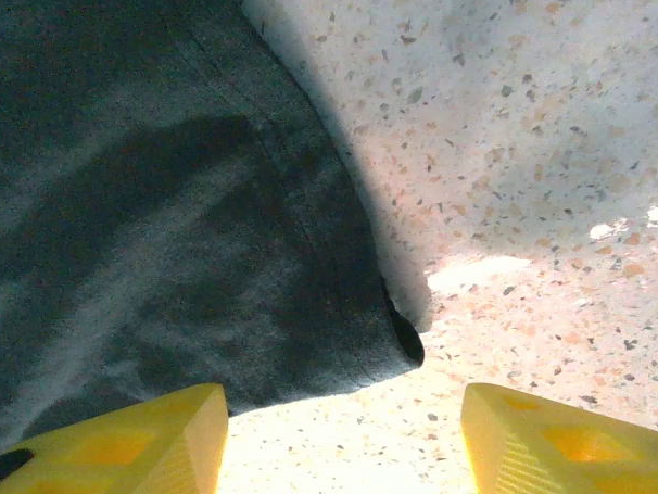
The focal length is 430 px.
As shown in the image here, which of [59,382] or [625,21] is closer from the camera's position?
[625,21]

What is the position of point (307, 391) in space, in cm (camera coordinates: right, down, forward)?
(-0.7, 5.1, 15.0)

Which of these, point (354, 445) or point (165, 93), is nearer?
point (165, 93)

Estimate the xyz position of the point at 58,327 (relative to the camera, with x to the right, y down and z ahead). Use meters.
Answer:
(-0.117, 0.035, 0.184)

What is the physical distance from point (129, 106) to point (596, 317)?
14.6 centimetres

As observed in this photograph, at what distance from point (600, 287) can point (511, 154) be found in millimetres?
42

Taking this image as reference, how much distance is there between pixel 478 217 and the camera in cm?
11.0

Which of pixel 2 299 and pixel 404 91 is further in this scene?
pixel 2 299

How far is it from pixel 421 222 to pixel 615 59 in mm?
55

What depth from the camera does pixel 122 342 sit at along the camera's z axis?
178 millimetres

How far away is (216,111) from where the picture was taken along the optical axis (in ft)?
0.396

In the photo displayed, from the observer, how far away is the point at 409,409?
0.151 meters

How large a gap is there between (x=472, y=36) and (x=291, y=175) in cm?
5.8

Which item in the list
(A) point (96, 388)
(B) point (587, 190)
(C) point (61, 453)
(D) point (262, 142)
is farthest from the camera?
(A) point (96, 388)

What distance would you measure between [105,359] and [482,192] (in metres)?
0.171

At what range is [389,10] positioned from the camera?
0.095 meters

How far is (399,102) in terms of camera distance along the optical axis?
0.104 m

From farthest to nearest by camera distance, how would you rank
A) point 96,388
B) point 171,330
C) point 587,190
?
point 96,388, point 171,330, point 587,190

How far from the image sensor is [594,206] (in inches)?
3.91

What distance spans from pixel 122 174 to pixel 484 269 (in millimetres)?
119

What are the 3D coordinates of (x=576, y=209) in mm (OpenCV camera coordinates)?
(60, -9, 101)

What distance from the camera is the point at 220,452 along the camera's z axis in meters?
0.091

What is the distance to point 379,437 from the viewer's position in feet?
0.535
